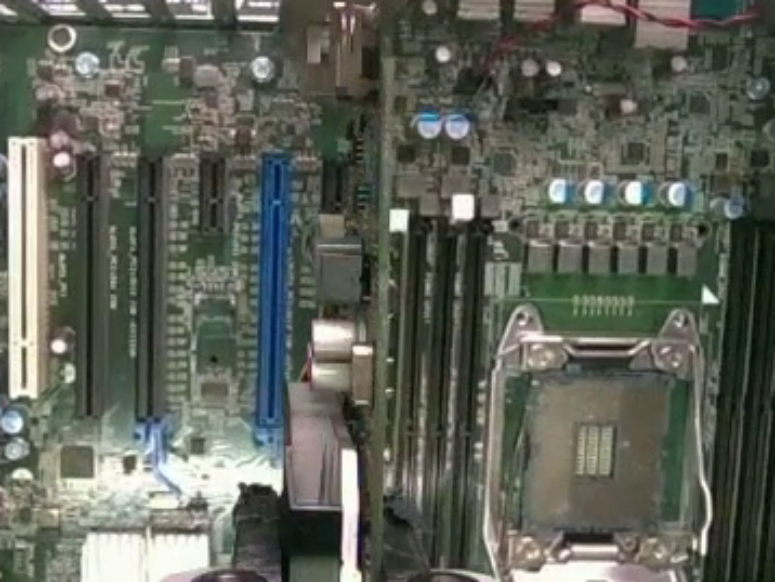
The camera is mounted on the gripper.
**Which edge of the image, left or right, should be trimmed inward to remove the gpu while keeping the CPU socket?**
Left.

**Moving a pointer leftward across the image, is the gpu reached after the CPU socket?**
Yes.

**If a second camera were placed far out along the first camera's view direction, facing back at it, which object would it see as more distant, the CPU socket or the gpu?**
The gpu.

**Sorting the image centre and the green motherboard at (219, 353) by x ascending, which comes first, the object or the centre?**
The object.

